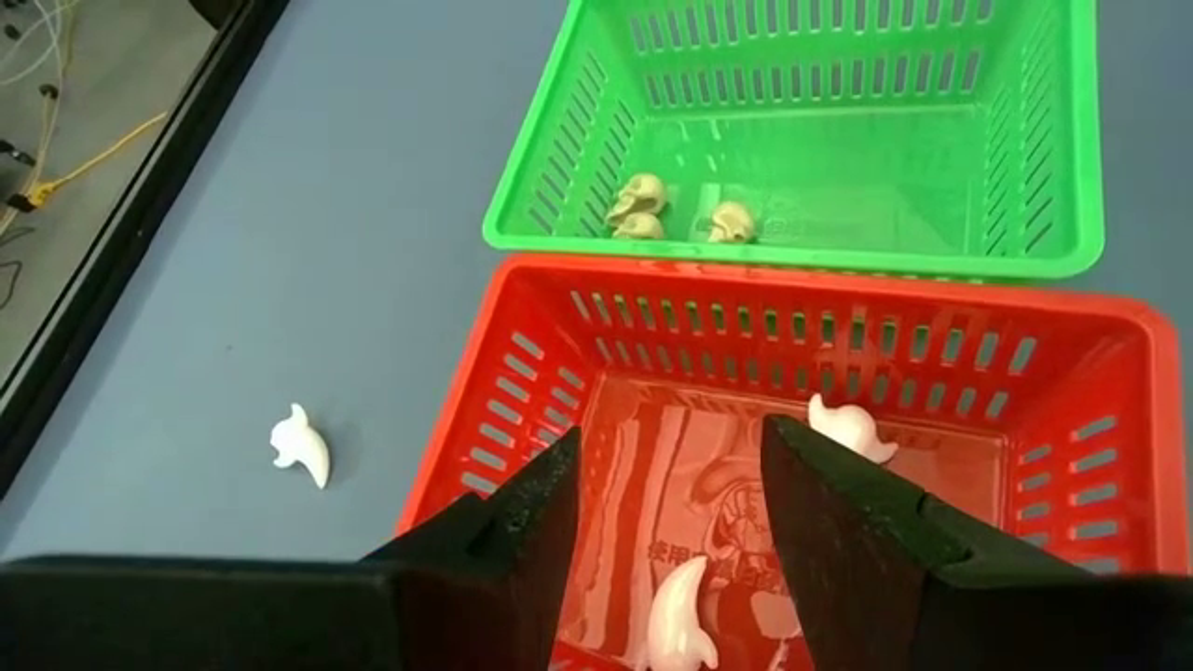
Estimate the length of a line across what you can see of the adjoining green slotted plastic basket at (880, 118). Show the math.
Actual size ~ 15.0 cm
Edges: (517, 139), (1098, 139)
Size in pixels = 1098 - 517 = 581 px
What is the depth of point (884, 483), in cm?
7.6
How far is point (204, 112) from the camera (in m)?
0.373
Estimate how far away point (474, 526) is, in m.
0.066
